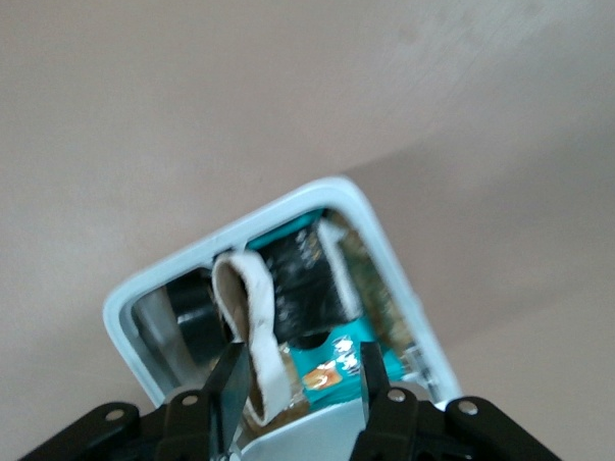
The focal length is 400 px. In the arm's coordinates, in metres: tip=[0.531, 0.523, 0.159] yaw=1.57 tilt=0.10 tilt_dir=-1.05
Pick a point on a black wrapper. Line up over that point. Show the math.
Black wrapper: pixel (305, 277)
Going straight down, the gripper lands at: (311, 328)
Error right in the image ≈ -0.003 m
Error up in the image ≈ 0.025 m
Image right, in the arm's axes = (cos(yaw), sin(yaw)) = (cos(1.57), sin(1.57)) = (0.001, 1.000)
Image up, in the arm's axes = (-sin(yaw), cos(yaw)) = (-1.000, 0.001)
Move = error right * image right + error up * image up = -0.003 * (0.001, 1.000) + 0.025 * (-1.000, 0.001) = (-0.025, -0.003) m
New position = tip + move = (0.531, 0.523) + (-0.025, -0.003) = (0.506, 0.520) m
Length of the move = sqrt((-0.025)^2 + (-0.003)^2) = 0.025 m
Already lined up (within 0.02 m)? 0.025 >= 0.02, so no
